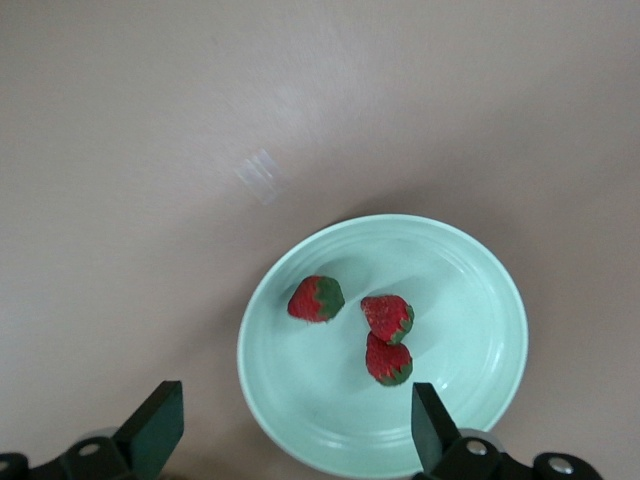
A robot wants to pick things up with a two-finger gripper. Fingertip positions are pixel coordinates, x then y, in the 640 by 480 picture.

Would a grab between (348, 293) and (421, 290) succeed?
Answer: No

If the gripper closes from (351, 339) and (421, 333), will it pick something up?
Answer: Yes

